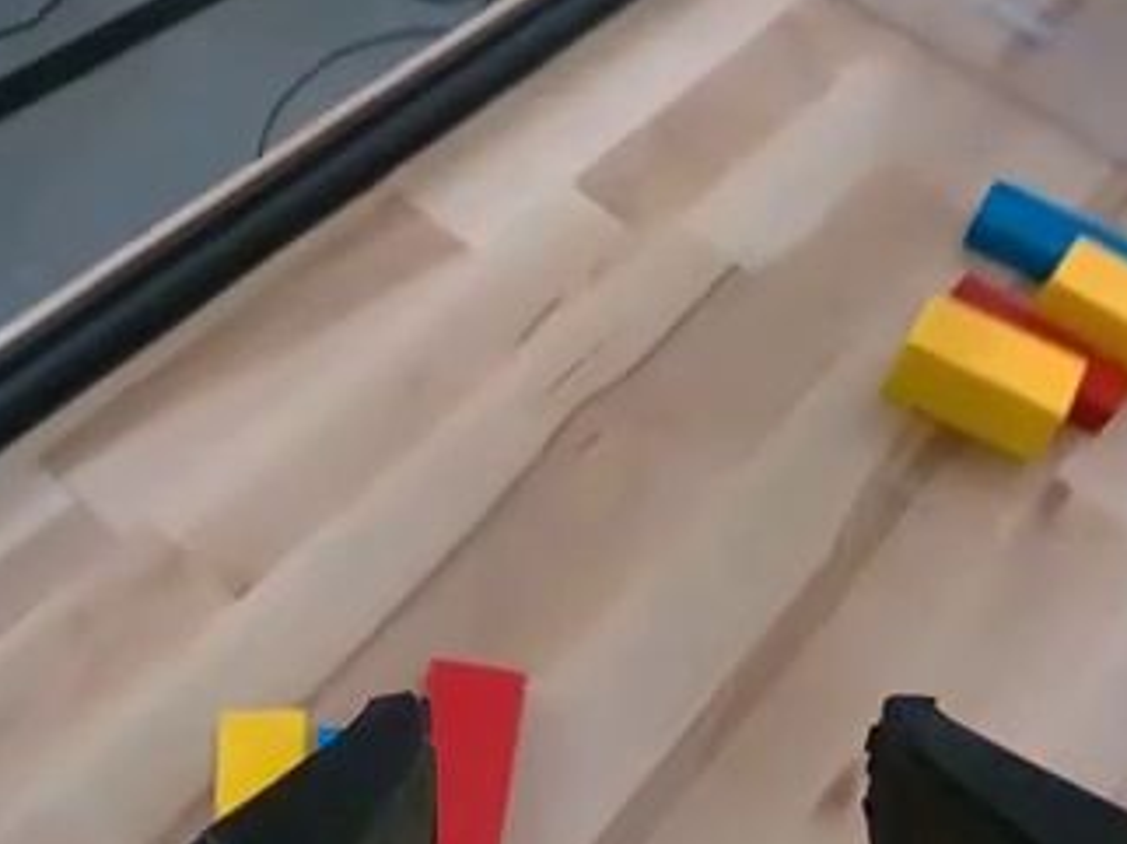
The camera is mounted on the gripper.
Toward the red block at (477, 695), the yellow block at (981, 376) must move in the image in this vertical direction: down.
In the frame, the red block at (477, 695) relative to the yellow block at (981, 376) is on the left.
